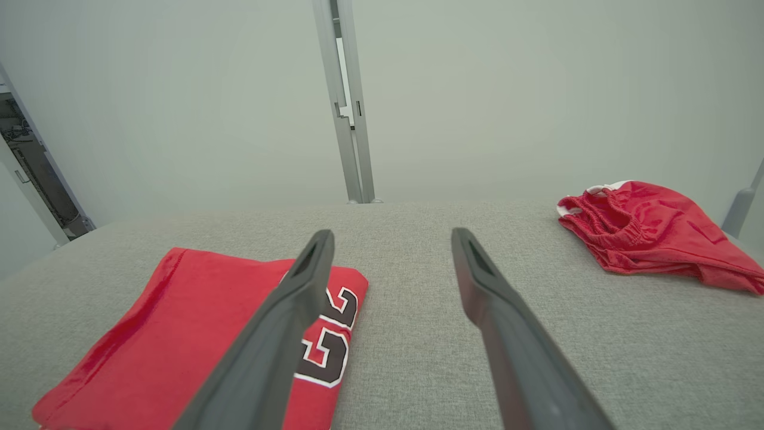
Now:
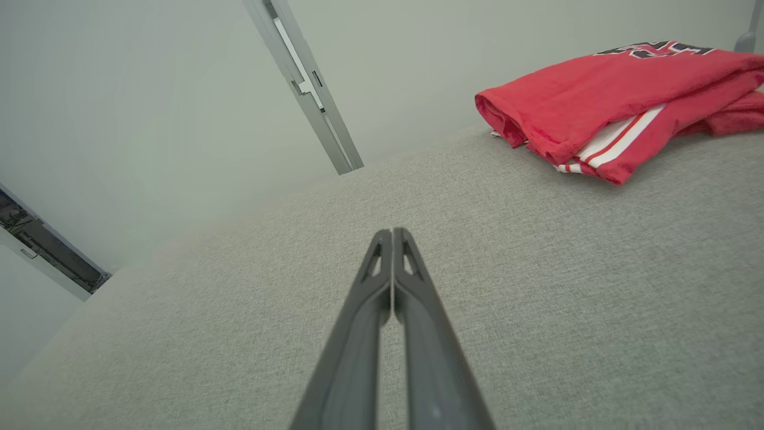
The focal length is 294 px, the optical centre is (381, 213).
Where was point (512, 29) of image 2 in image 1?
[545, 123]
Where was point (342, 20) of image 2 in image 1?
[399, 66]
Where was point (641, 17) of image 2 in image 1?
[661, 149]
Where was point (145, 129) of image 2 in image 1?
[181, 98]
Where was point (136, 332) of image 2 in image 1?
[113, 298]
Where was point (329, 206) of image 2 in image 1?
[339, 235]
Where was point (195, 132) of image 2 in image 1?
[227, 116]
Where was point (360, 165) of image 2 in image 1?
[371, 196]
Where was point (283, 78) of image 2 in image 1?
[327, 97]
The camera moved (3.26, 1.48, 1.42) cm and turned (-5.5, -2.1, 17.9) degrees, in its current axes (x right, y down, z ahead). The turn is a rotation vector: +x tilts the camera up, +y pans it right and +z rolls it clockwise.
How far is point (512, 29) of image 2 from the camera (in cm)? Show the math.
In image 1: (545, 123)
Lens distortion: small
With the camera's turn undone = (545, 123) rotated by (5.5, 2.1, -17.9) degrees = (524, 38)
Disparity in x = 524 - 512 = 12 px
Pixels from centre = 524 - 381 = 143 px
Depth = (focal length * move right - pixels from centre * move ahead) / disparity = (294 * 3.26 - 143 * 1.42) / 12 = (958.44 - 203.06) / 12 = 755.38 / 12 = 62.9 cm
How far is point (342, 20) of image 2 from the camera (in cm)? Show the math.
In image 1: (399, 66)
Lens distortion: small
With the camera's turn undone = (399, 66) rotated by (5.5, 2.1, -17.9) degrees = (358, 29)
Disparity in x = 358 - 342 = 16 px
Pixels from centre = 358 - 381 = -23 px
Depth = (focal length * move right - pixels from centre * move ahead) / disparity = (294 * 3.26 - (-23) * 1.42) / 16 = (958.44 - (-32.66)) / 16 = 991.1 / 16 = 61.9 cm
